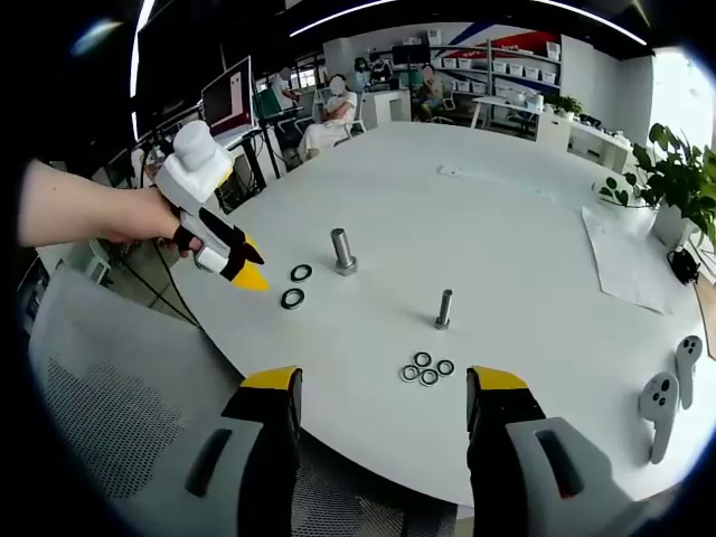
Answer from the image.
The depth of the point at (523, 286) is 277 millimetres.
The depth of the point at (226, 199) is 2346 millimetres.
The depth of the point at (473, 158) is 606 millimetres.
